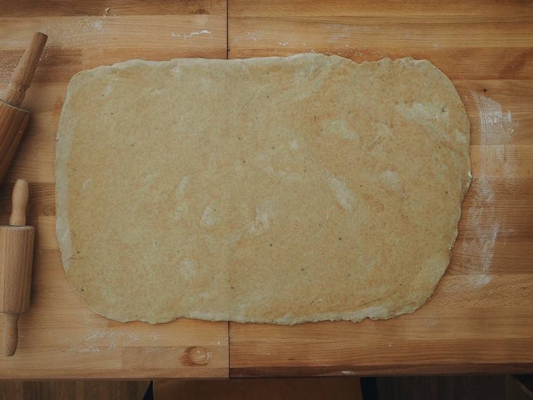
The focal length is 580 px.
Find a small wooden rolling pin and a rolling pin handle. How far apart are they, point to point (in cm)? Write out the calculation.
Small wooden rolling pin: pixel (14, 266), depth ≈ 68.7 cm
Rolling pin handle: pixel (24, 70), depth ≈ 69.2 cm
Offset across the image ≈ 23.2 cm
Depth offset = 69.2 - 68.7 = 0.5 cm
Total distance = √(offset across the image² + depth offset²) = √(23.2² + 0.5²) = 23.2 cm
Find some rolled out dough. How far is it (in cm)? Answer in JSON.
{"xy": [260, 189], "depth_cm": 71.3}
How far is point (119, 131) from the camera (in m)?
0.715
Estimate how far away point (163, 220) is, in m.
0.711
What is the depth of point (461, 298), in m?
0.720
